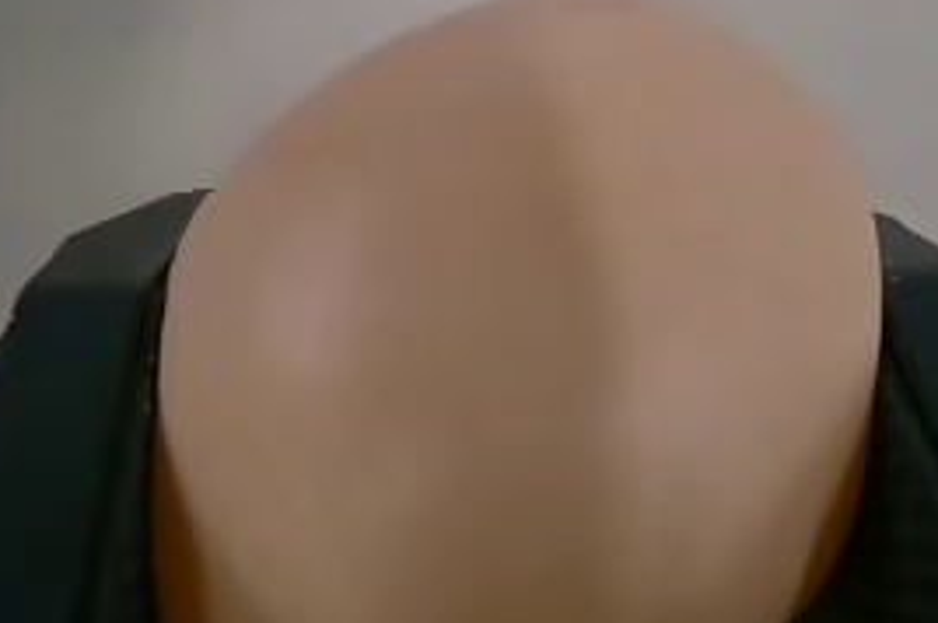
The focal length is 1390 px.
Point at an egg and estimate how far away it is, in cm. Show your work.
Position in the image: (523, 330)
Edge pixels: (159, 395), (869, 395)
Span in pixels = 869 - 159 = 710 px
Actual span ≈ 3.6 cm
Distance from the camera = focal length * actual span / span in pixels = 1390 * 3.6 / 710 = 7.0 cm
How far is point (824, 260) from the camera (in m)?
0.072
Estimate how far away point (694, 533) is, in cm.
6.4
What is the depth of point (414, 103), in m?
0.075
